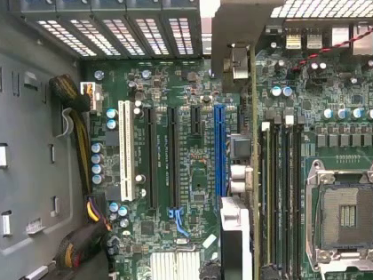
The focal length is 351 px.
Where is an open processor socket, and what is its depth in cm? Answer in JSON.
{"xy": [348, 217], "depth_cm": 31.9}
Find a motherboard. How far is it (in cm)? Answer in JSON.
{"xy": [187, 113], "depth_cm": 31.2}
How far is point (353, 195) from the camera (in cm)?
31.7
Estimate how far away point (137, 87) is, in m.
0.309
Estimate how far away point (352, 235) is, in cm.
31.9
